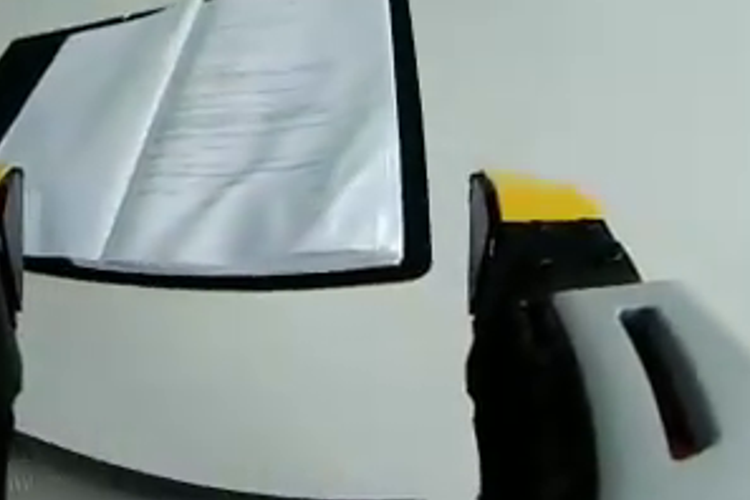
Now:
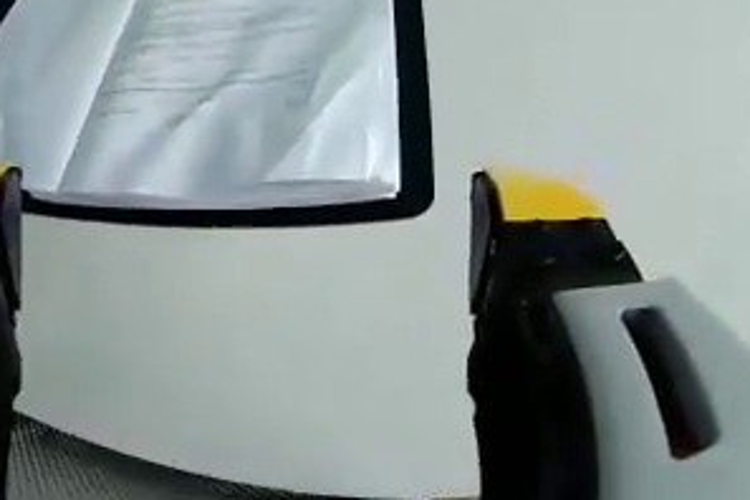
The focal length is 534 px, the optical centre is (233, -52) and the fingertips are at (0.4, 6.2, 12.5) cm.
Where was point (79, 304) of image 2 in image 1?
[126, 355]
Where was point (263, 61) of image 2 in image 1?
[286, 152]
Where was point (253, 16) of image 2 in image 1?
[274, 112]
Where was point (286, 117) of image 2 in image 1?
[309, 200]
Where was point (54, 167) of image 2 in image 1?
[95, 238]
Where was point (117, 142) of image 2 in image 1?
[157, 219]
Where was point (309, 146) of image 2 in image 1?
[329, 223]
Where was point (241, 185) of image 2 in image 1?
[272, 256]
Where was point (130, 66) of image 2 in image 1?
[162, 152]
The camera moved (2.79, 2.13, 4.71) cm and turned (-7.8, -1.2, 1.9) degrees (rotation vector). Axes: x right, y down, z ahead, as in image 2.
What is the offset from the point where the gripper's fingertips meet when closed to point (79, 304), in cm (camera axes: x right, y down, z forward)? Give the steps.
In image 1: (126, 355)
Lens distortion: too large to triangulate
Estimated depth ≈ 21.2 cm
Right of the camera ≈ -7.6 cm
Down from the camera ≈ 17.5 cm
From the fingertips = (right, down, depth) − fingertips = (-7.6, 17.5, 21.2) − (0.4, 6.2, 12.5) = (-8.0, 11.3, 8.7) cm
Would the fingertips close on that exact spot? no
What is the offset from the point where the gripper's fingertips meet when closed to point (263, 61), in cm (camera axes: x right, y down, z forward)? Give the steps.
In image 1: (286, 152)
Lens distortion: too large to triangulate
Estimated depth ≈ 28.7 cm
Right of the camera ≈ 1.7 cm
Down from the camera ≈ 6.2 cm
From the fingertips = (right, down, depth) − fingertips = (1.7, 6.2, 28.7) − (0.4, 6.2, 12.5) = (1.3, 0.0, 16.2) cm
Would the fingertips close on that exact spot? no
